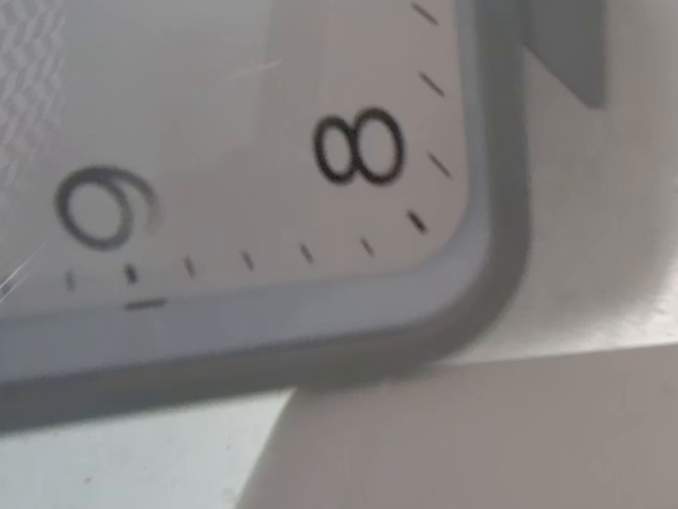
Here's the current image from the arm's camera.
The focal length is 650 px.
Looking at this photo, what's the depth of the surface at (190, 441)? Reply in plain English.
From the viewpoint of this photo, the surface at (190, 441) is 5.9 in away.
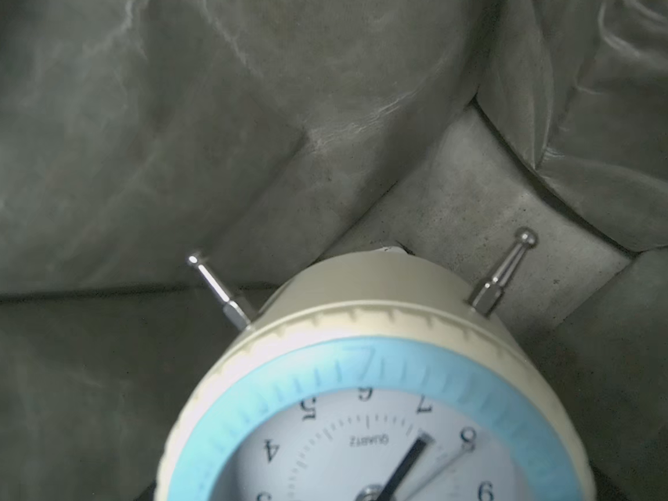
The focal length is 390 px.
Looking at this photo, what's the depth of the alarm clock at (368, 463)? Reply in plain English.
From the viewpoint of this photo, the alarm clock at (368, 463) is 3.1 in away.
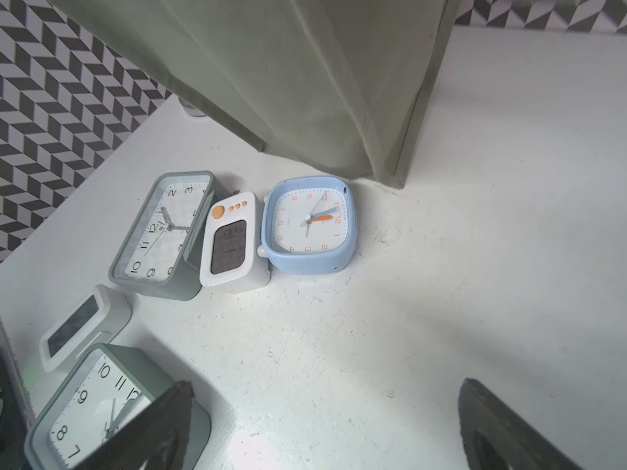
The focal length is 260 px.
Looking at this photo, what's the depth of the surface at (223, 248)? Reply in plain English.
From the viewpoint of this photo, the surface at (223, 248) is 10.5 in away.
